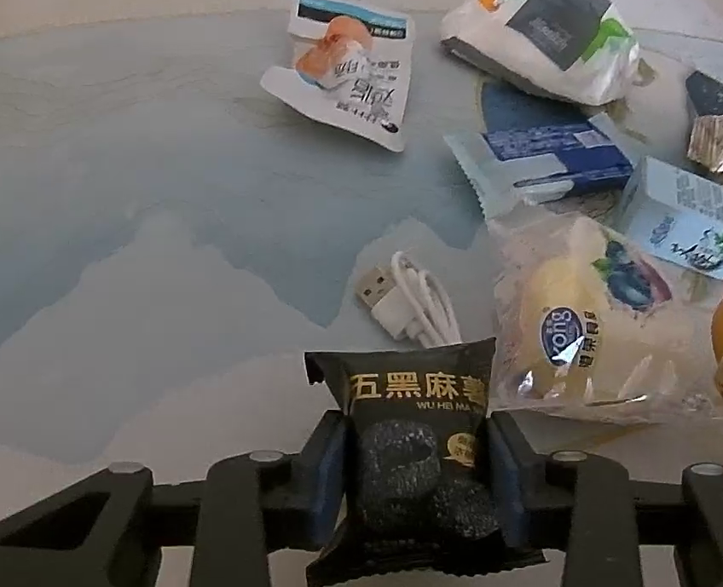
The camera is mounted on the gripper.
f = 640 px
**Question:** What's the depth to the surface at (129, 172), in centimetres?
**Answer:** Around 24.3 cm.

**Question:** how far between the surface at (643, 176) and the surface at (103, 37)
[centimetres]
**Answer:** My estimate is 27.7 cm.

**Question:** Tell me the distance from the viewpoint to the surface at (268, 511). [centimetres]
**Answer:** Around 9.5 cm.

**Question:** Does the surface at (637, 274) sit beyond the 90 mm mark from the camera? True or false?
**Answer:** True

